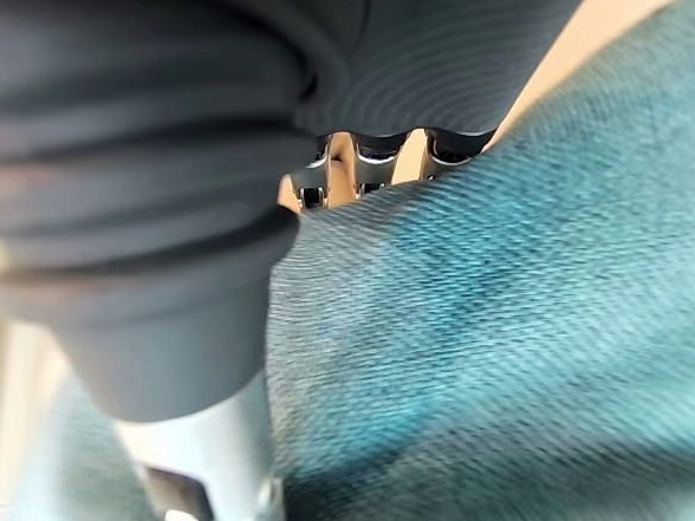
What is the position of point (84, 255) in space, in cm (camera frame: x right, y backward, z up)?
(-3.5, -4.7, 0.1)

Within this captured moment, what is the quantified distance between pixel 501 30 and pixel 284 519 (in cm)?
11.4

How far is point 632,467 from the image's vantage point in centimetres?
9.1

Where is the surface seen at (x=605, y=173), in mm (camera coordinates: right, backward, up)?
(79, -110, 27)

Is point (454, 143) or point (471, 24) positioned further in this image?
point (454, 143)

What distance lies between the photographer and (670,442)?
9.3 cm

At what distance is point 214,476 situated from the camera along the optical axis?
0.07 metres

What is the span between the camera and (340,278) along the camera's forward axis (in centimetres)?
9.3

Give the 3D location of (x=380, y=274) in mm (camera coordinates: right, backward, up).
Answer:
(8, -90, -4)

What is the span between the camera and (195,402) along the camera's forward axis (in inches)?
2.41

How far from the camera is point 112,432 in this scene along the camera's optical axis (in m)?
0.10

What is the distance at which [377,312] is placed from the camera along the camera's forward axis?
0.09 metres

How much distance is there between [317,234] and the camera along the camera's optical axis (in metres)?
0.10

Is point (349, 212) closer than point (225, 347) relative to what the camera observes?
No

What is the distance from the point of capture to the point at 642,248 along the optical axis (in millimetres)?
104

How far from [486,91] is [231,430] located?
3.44 inches

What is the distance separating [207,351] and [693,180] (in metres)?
0.14

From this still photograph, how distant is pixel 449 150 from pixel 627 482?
0.320 ft

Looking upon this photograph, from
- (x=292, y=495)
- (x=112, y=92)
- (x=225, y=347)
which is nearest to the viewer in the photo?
(x=112, y=92)

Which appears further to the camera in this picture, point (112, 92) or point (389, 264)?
point (389, 264)

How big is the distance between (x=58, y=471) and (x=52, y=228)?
10.0 cm

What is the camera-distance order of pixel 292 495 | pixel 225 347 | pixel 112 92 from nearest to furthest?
pixel 112 92 < pixel 225 347 < pixel 292 495
